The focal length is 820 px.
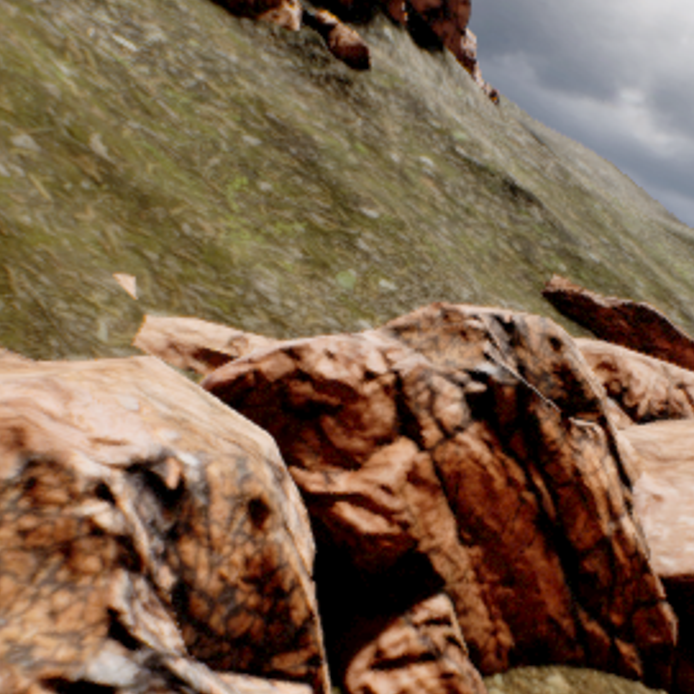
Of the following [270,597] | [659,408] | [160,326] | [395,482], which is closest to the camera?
[270,597]

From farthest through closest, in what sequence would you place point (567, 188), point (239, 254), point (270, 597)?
point (567, 188), point (239, 254), point (270, 597)

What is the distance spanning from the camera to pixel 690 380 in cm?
4448

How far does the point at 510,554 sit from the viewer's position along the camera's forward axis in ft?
76.4

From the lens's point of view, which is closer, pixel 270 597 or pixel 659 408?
pixel 270 597

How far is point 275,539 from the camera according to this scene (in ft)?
52.9

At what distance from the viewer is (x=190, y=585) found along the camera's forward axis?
14.5 m

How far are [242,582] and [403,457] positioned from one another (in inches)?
321

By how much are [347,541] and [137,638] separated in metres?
9.45

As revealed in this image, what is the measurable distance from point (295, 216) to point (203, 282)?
1031 centimetres

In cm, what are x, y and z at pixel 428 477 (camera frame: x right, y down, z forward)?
(239, 367, 2248)

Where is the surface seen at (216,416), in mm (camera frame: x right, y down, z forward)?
(-2571, 1503, 17684)

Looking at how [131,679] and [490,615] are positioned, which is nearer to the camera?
[131,679]

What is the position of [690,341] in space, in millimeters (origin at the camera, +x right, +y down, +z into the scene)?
(22545, -327, 50811)

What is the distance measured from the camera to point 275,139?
4728cm

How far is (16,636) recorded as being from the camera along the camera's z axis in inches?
456

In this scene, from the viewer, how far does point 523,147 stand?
7537 cm

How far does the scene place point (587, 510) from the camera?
25.0 meters

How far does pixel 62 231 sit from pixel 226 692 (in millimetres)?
19987

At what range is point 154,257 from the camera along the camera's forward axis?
103ft

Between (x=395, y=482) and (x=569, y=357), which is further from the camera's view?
(x=569, y=357)

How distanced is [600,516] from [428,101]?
47.7 meters

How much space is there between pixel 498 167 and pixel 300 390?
1789 inches
